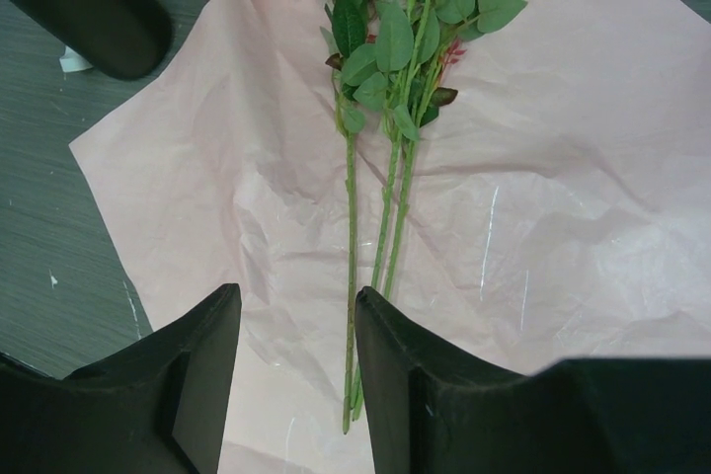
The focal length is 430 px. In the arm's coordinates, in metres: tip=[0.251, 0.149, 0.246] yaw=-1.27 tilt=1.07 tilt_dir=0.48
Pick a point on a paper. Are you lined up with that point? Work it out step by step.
Paper: at (565, 254)
Going straight down, the gripper lands at: (379, 306)
Error right in the image ≈ 0.145 m
Error up in the image ≈ 0.039 m
Image right, in the arm's axes = (cos(yaw), sin(yaw)) = (cos(-1.27), sin(-1.27)) = (0.296, -0.955)
Image up, in the arm's axes = (-sin(yaw), cos(yaw)) = (0.955, 0.296)
Move = error right × image right + error up × image up = 0.145 × (0.296, -0.955) + 0.039 × (0.955, 0.296) = (0.080, -0.127) m
Goal = tip + move = (0.251, 0.149) + (0.080, -0.127) = (0.331, 0.022) m
Distance to move = √(0.080² + (-0.127)²) = 0.150 m
Lined up (within 0.02 m)? 0.150 ≥ 0.02, so no
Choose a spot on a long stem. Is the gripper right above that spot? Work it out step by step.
Long stem: at (350, 137)
Going straight down, the gripper lands at: (379, 306)
Error right in the image ≈ -0.019 m
Error up in the image ≈ 0.147 m
Image right, in the arm's axes = (cos(yaw), sin(yaw)) = (cos(-1.27), sin(-1.27)) = (0.296, -0.955)
Image up, in the arm's axes = (-sin(yaw), cos(yaw)) = (0.955, 0.296)
Move = error right × image right + error up × image up = -0.019 × (0.296, -0.955) + 0.147 × (0.955, 0.296) = (0.135, 0.062) m
Goal = tip + move = (0.251, 0.149) + (0.135, 0.062) = (0.386, 0.211) m
Distance to move = √(0.135² + 0.062²) = 0.149 m
Lined up (within 0.02 m)? 0.149 ≥ 0.02, so no
